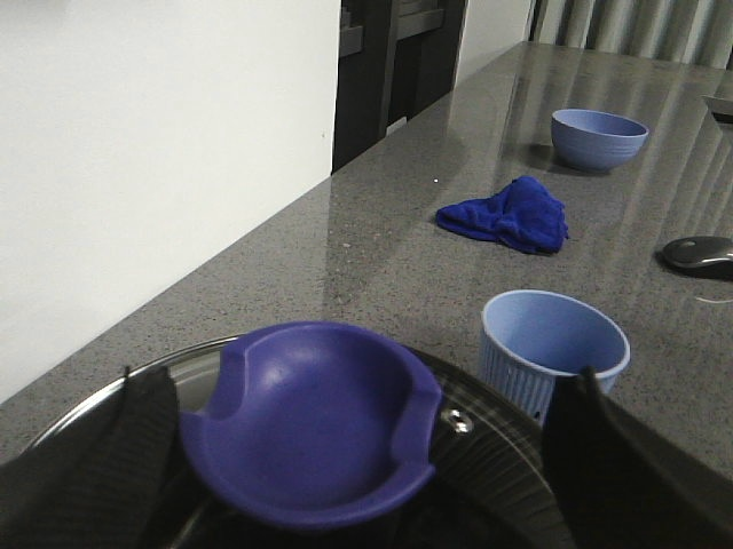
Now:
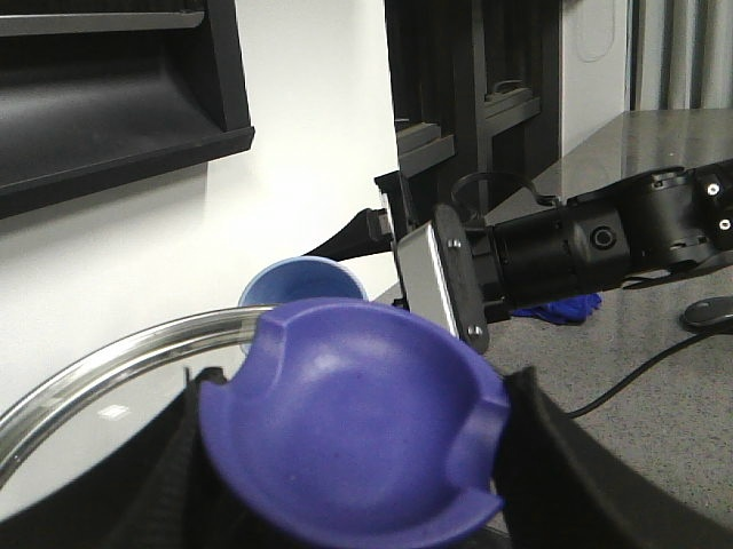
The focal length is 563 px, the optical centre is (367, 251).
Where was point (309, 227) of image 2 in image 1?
[228, 80]
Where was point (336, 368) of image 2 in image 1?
moved
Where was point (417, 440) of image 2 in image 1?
moved
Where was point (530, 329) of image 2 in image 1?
[496, 257]
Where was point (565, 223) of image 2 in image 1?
out of view
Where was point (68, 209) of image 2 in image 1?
out of view
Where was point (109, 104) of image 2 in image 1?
out of view
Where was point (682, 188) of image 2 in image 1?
out of view
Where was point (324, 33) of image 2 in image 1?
out of view
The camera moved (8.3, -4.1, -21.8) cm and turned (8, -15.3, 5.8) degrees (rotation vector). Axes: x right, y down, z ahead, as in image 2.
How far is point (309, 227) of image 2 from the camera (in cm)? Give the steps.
Same point in image 1: (228, 80)
Lens distortion: small
With the camera's turn undone = (228, 80) rotated by (-8, 15.3, -5.8) degrees = (371, 174)
Parallax in x = 371 − 309 = 62 px
Pixels from centre = 371 − 367 = 4 px
Depth = (focal length × move right − pixels from centre × move ahead) / parallax = (563 × 8.3 − 4 × (-21.8)) / 62 = (4672.9 − (-87.2)) / 62 = 4760.1 / 62 = 76.8 cm
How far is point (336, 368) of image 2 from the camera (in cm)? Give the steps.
Same point in image 1: it moved, so can't triangulate
Estimated depth ≈ 12.6 cm
